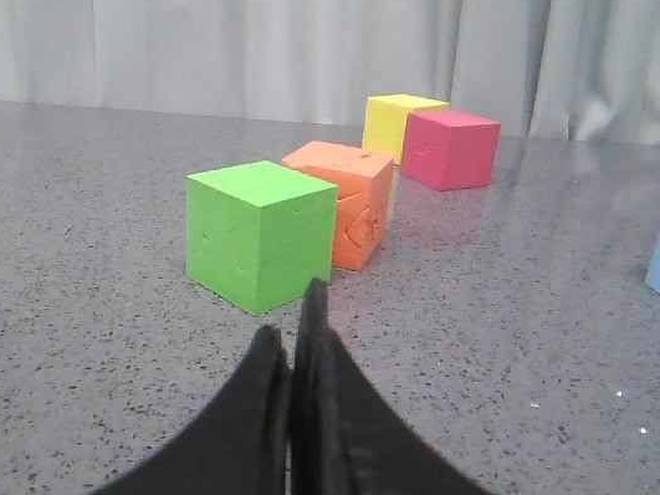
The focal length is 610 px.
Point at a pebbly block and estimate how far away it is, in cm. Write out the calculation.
Pixel: (449, 144)
Opposite edges: (404, 142), (493, 158)
Span in the image = sqrt((493 - 404)^2 + (158 - 142)^2) = 90 px
True span ≈ 8.2 cm
Distance from the camera = focal length * true span / span in the image = 610 * 8.2 / 90 = 55.6 cm
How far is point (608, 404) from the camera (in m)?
0.271
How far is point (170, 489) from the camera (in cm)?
6.5
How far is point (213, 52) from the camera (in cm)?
75.3
